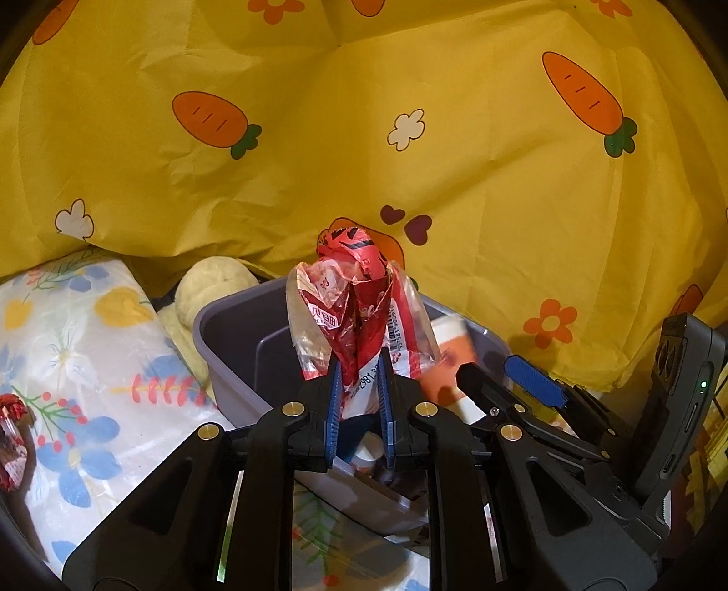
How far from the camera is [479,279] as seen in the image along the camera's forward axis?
38.2 centimetres

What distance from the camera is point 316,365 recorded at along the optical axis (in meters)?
0.13

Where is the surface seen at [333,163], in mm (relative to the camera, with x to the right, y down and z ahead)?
(-43, -205, 419)

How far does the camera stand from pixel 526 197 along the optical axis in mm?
303

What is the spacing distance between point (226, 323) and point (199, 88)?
1.139ft

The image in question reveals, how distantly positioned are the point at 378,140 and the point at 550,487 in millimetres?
423

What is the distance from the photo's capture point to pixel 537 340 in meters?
0.35

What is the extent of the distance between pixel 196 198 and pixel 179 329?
0.21 meters

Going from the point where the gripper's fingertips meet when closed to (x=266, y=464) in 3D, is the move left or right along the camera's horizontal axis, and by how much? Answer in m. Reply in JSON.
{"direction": "left", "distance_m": 0.022}

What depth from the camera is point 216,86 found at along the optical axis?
28.3 centimetres

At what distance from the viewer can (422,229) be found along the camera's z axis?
40.5 centimetres

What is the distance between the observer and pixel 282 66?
319mm

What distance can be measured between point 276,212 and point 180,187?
7.52 inches

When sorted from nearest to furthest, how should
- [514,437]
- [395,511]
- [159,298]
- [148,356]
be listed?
1. [514,437]
2. [395,511]
3. [148,356]
4. [159,298]

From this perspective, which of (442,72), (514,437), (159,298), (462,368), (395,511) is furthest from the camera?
(159,298)

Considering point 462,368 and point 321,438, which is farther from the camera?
point 462,368

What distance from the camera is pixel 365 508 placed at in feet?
0.42

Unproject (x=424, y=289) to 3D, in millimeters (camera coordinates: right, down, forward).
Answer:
(103, 0, 439)

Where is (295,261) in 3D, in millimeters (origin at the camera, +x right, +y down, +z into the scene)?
(-122, -53, 507)

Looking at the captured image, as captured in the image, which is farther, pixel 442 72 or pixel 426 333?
pixel 442 72

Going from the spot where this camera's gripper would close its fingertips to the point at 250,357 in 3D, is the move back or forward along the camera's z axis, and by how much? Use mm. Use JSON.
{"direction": "forward", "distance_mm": 121}

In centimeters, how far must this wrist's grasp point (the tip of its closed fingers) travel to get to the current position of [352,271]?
4.4

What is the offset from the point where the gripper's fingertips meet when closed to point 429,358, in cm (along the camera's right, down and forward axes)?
(3.5, 0.0, 0.3)

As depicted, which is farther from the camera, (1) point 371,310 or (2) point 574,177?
(2) point 574,177

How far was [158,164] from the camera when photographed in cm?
29.7

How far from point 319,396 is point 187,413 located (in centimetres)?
17.2

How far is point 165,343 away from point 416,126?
1.332 feet
